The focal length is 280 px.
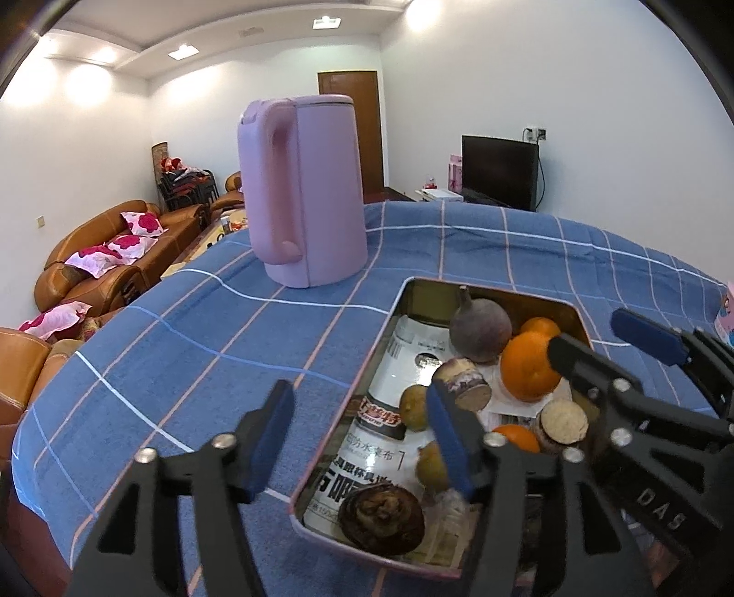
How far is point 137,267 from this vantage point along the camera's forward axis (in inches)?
60.08

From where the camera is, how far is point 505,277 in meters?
0.309

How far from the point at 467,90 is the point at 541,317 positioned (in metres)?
2.420

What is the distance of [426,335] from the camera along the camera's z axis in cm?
23.2

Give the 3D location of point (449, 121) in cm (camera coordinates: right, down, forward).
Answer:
(83.1, -176.1, 204.0)

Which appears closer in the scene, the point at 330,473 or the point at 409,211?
the point at 330,473

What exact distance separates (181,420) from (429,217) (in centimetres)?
37.6

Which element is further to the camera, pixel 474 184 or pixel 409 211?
pixel 474 184

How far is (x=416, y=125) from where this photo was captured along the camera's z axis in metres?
2.641

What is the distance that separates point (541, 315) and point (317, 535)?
0.218 metres

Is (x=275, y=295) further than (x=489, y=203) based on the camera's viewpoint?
No

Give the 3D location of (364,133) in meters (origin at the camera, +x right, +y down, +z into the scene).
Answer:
(0.084, -2.690, 3.580)

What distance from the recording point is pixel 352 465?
139 millimetres

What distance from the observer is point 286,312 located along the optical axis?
0.919 feet

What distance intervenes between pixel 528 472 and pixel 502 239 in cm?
34.0

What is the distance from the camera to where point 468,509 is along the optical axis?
0.115 meters

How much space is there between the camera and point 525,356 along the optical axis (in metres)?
0.158
